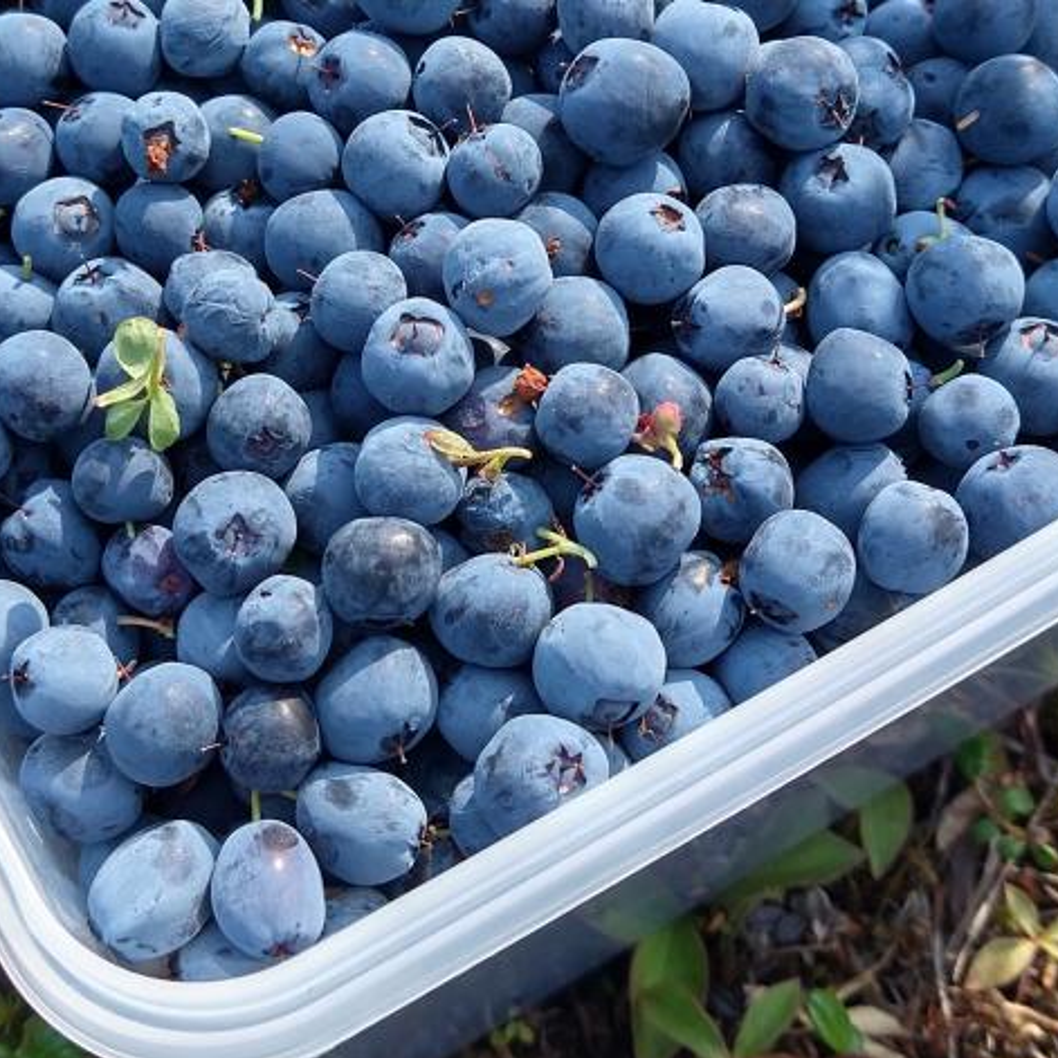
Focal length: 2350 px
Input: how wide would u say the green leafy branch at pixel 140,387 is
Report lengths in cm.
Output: About 0.6 centimeters across.
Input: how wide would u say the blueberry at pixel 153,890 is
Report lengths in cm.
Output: About 0.9 centimeters across.
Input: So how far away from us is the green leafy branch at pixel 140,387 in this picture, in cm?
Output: 19.6 centimeters from the camera.
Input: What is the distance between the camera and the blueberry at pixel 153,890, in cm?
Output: About 18.6 centimeters.
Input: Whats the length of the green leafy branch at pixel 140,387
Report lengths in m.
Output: Roughly 0.011 meters at its longest.
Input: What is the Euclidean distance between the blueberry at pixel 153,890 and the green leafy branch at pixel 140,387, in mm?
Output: 42 millimeters or so.
